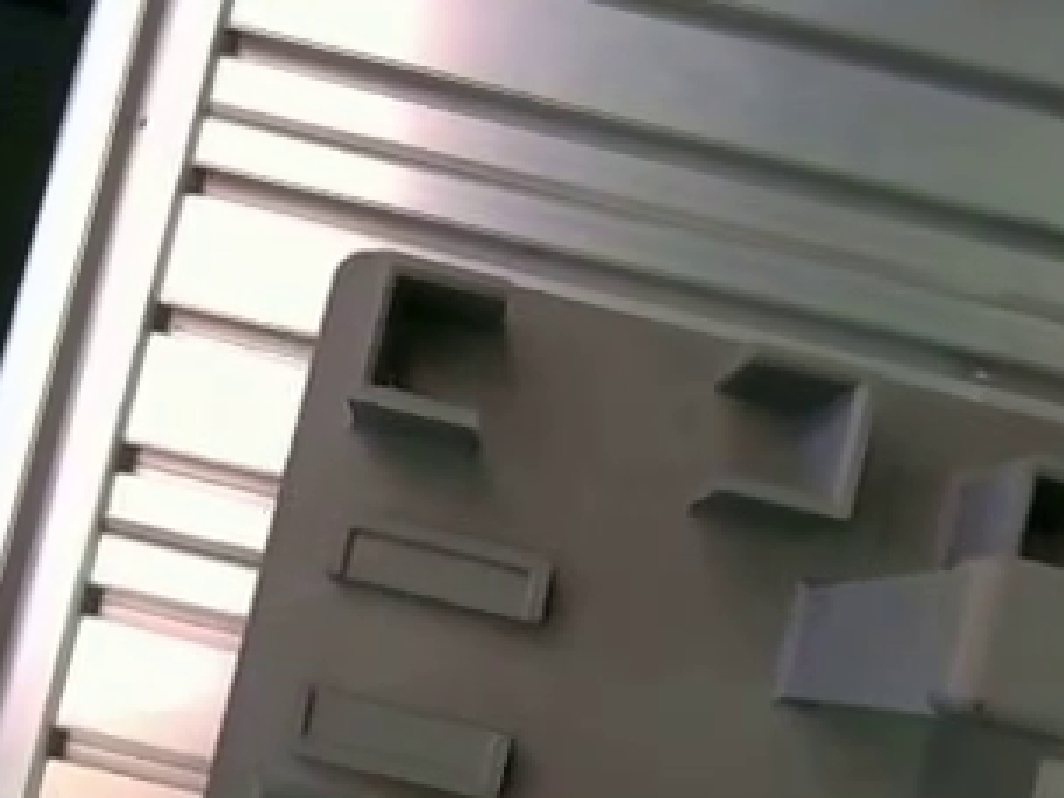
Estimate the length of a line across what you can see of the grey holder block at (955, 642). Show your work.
Actual size ≈ 2.7 cm
Endpoints: (945, 714), (967, 562)
Apparent size = √((967 − 945)² + (714 − 562)²) = 154 px
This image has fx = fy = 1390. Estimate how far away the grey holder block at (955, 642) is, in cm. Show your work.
Distance = focal length × actual size / apparent size = 1390 × 2.7 / 154 = 24.4 cm
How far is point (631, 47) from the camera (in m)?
0.39
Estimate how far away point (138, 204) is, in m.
0.38
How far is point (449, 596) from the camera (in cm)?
36.5
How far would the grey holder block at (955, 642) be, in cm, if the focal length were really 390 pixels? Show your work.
Distance = focal length × actual size / apparent size = 390 × 2.7 / 154 = 6.8 cm
